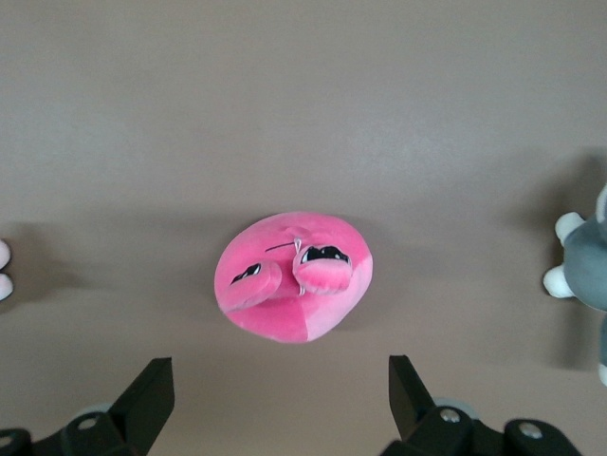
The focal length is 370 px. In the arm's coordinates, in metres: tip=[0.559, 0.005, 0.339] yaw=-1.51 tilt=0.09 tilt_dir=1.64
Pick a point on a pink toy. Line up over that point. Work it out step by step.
Pink toy: at (295, 278)
Where the gripper would land: (308, 276)
Offset right in the image ≈ -0.016 m
Offset up in the image ≈ -0.010 m
Image right, in the arm's axes = (cos(yaw), sin(yaw)) = (cos(-1.51), sin(-1.51)) = (0.061, -0.998)
Image up, in the arm's axes = (-sin(yaw), cos(yaw)) = (0.998, 0.061)
Move = offset right · image right + offset up · image up = -0.016 · (0.061, -0.998) + (-0.010) · (0.998, 0.061) = (-0.011, 0.015) m
New position = tip + move = (0.559, 0.005) + (-0.011, 0.015) = (0.548, 0.020) m
Length of the move = √((-0.011)² + 0.015²) = 0.019 m
Lined up to begin with (within 0.02 m)? 0.019 < 0.02, so yes
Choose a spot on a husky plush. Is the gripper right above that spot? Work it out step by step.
Husky plush: at (587, 275)
Where the gripper would land: (308, 276)
Offset right in the image ≈ 0.311 m
Offset up in the image ≈ -0.027 m
Image right, in the arm's axes = (cos(yaw), sin(yaw)) = (cos(-1.51), sin(-1.51)) = (0.061, -0.998)
Image up, in the arm's axes = (-sin(yaw), cos(yaw)) = (0.998, 0.061)
Move = offset right · image right + offset up · image up = 0.311 · (0.061, -0.998) + (-0.027) · (0.998, 0.061) = (-0.008, -0.312) m
New position = tip + move = (0.559, 0.005) + (-0.008, -0.312) = (0.551, -0.307) m
Length of the move = √((-0.008)² + (-0.312)²) = 0.312 m
Lined up (within 0.02 m)? 0.312 ≥ 0.02, so no
